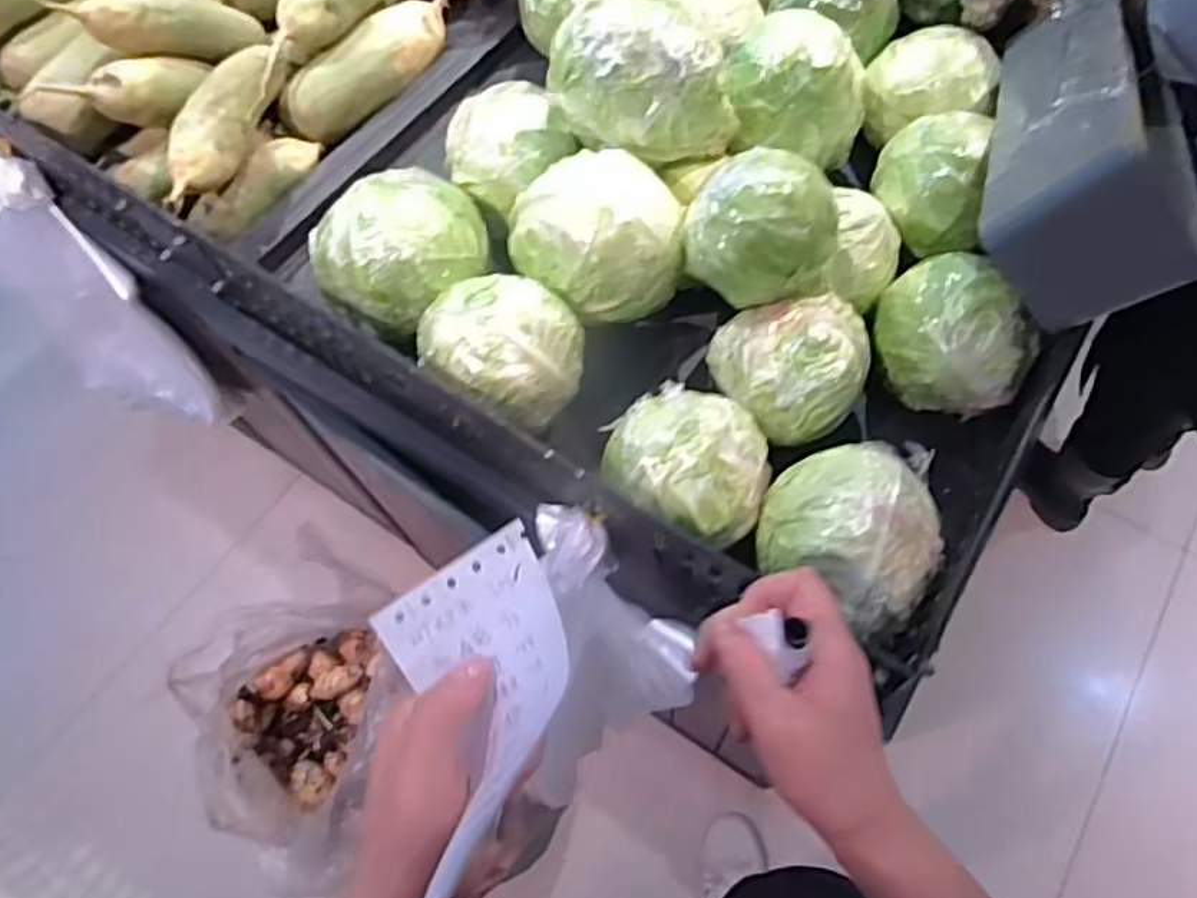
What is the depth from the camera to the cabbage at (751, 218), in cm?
69.1
